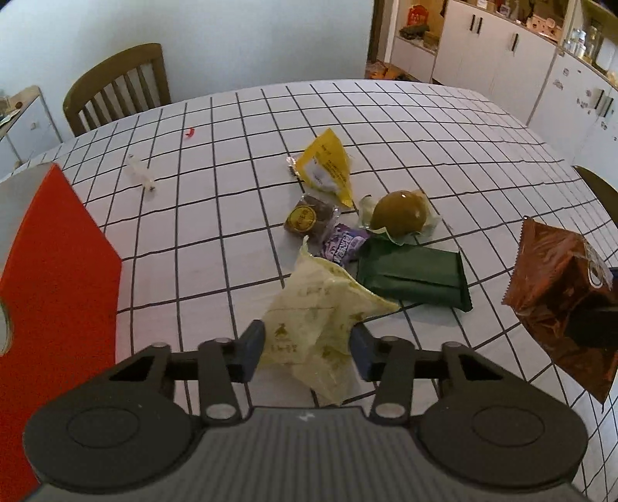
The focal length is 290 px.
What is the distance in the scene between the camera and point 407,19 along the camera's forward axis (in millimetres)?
1969

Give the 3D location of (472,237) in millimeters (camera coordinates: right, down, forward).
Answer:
(151, -18, 233)

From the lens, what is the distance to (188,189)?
0.830 ft

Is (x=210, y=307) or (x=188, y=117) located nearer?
(x=210, y=307)

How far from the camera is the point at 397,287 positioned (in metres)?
0.192

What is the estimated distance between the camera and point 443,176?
0.280 metres

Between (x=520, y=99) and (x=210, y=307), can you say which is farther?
(x=520, y=99)

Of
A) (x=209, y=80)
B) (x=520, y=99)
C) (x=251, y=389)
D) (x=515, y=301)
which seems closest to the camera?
(x=515, y=301)

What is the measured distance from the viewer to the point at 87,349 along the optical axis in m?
0.130

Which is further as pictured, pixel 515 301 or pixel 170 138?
pixel 170 138

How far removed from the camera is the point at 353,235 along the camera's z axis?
0.681 ft

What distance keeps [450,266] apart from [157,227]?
0.241 m

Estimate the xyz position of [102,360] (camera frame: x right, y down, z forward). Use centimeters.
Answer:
(-13.2, 6.7, 14.3)

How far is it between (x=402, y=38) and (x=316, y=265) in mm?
2965

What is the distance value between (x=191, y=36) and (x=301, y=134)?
817 mm

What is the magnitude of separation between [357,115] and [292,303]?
0.296 meters

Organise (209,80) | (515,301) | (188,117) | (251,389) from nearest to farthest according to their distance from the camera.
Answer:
(515,301) → (251,389) → (188,117) → (209,80)

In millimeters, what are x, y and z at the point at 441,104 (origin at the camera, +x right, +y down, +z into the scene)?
(222, -254, 392)

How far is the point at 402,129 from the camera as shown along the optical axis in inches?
12.96

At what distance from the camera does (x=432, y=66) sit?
75.01 inches

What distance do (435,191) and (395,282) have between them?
0.423 ft

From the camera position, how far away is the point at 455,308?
193mm

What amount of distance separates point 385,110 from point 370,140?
3.68 inches
